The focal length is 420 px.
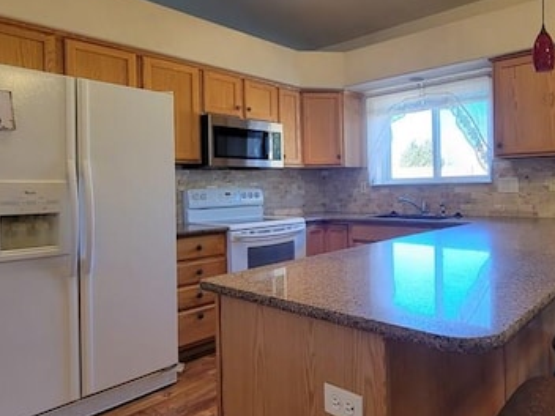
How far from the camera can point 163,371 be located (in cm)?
272

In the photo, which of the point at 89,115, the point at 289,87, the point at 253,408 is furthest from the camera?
the point at 289,87

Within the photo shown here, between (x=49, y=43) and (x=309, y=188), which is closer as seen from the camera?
(x=49, y=43)

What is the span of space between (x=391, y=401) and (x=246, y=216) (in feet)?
10.2

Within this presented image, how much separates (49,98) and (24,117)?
141 millimetres

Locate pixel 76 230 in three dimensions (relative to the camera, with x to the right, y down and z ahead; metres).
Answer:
(-0.95, 0.10, 2.35)

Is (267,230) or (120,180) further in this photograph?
(267,230)

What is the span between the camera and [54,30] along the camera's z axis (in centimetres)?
279

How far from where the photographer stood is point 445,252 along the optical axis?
1533 millimetres

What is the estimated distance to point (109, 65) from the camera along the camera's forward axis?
9.85ft

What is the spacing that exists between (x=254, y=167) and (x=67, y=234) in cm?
167

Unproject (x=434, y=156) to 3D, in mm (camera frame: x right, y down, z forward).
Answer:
(1435, -467, 3640)

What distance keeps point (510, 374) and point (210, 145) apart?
260 cm

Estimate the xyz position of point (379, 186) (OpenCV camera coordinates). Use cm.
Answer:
(102, -21, 407)

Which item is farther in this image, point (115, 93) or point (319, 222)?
point (319, 222)

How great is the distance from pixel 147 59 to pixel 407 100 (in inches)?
86.0

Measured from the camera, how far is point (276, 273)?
1.35m

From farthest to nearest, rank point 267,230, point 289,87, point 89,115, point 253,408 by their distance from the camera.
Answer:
point 289,87 > point 267,230 > point 89,115 > point 253,408

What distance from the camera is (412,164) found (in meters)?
3.83

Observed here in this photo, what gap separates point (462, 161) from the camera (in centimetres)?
342

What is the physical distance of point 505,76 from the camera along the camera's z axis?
279 cm

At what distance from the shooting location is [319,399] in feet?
3.24

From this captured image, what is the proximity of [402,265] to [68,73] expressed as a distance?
7.97 ft
